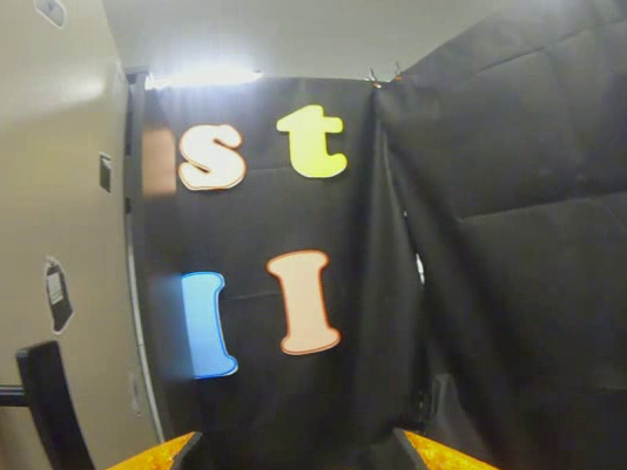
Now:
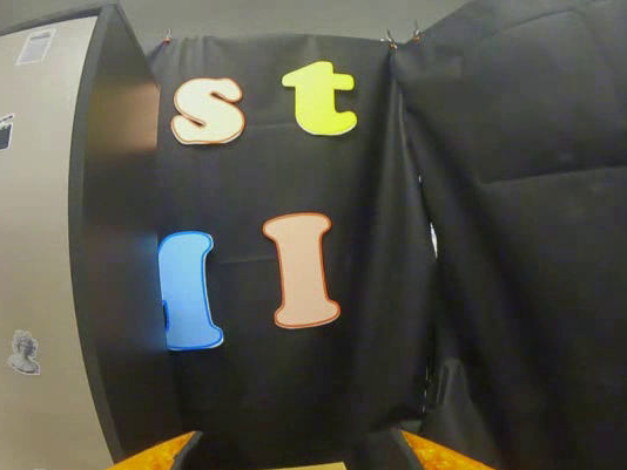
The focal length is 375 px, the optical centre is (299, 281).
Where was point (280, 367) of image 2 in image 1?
[289, 389]
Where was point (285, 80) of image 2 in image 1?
[280, 125]
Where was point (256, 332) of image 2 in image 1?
[266, 359]
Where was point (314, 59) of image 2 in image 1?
[305, 102]
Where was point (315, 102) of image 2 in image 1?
[308, 146]
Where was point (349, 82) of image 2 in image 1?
[338, 125]
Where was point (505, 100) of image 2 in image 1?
[481, 146]
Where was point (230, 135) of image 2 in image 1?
[233, 180]
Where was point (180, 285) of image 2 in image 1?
[197, 320]
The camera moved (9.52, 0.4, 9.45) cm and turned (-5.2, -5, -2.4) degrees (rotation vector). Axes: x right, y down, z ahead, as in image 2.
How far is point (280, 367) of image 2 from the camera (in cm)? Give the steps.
Same point in image 1: (289, 389)
Lens distortion: too large to triangulate
Depth by eye ≈ 92.7 cm
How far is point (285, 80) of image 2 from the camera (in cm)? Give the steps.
Same point in image 1: (280, 125)
Lens distortion: too large to triangulate
Depth by eye ≈ 91.8 cm
